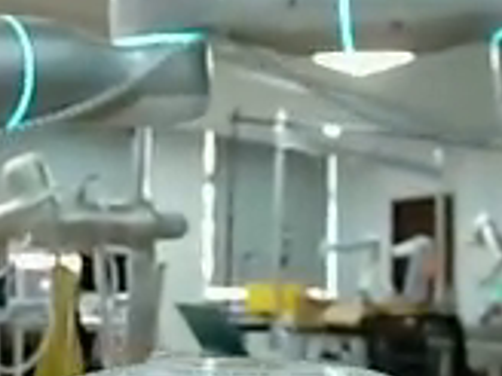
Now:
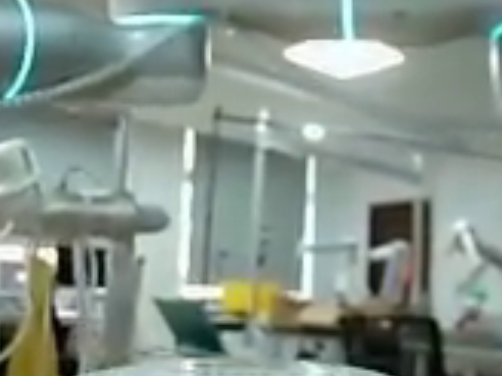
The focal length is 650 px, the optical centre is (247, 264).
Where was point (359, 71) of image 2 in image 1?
[373, 70]
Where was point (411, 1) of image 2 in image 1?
[409, 10]
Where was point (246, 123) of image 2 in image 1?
[264, 124]
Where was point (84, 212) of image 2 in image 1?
[102, 221]
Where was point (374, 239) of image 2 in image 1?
[397, 236]
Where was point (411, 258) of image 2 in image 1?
[434, 254]
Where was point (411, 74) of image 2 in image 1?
[424, 72]
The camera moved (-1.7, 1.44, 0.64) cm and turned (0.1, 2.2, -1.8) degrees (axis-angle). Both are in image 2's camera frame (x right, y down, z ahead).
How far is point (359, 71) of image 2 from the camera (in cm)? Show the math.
Same point in image 1: (373, 70)
Lens distortion: too large to triangulate
Depth by eye ≈ 435.3 cm
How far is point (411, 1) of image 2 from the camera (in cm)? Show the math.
Same point in image 1: (409, 10)
Lens distortion: too large to triangulate
Depth by eye ≈ 55.7 cm
